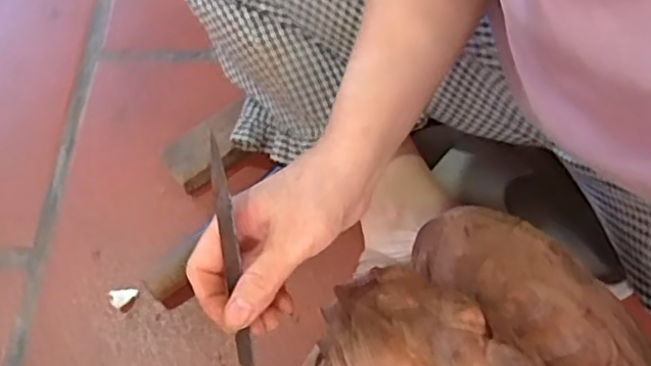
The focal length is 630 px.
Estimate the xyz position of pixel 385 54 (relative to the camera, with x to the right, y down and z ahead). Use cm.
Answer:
(3.6, -7.7, 37.8)

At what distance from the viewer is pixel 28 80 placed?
732mm

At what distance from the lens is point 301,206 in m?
0.34

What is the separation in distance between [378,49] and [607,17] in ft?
0.52

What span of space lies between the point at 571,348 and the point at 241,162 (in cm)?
38.9

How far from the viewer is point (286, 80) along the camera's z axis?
1.835 ft

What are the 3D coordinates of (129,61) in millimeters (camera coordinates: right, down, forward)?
(-227, -140, 719)

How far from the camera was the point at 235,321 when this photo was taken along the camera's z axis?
352mm

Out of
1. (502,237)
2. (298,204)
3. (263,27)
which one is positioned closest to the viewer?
(298,204)

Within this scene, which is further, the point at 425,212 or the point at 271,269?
the point at 425,212

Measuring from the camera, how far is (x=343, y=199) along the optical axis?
0.36 metres

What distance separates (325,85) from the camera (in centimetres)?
56.4

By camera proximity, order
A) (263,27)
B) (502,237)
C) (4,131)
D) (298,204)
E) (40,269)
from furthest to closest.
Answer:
(4,131) > (40,269) > (263,27) > (502,237) > (298,204)

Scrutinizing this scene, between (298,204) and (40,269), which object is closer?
(298,204)

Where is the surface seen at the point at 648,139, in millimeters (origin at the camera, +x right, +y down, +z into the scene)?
(140, -19, 275)

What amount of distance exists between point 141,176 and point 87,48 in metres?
0.21

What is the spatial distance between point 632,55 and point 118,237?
0.51 meters

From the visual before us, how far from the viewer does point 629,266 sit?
43.3 cm

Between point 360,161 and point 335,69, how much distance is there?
0.716ft

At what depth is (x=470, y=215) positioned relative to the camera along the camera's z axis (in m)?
0.43

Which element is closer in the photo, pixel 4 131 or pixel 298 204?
pixel 298 204

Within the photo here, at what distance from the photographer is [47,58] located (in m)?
0.75

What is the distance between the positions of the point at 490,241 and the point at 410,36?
14.2cm
